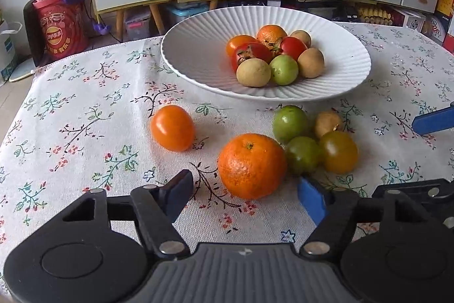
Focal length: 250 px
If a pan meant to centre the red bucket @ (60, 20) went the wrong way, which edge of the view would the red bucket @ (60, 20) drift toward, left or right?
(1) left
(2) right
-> (1)
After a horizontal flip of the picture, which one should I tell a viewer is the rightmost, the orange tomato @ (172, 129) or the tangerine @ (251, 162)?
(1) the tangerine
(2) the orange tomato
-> (2)
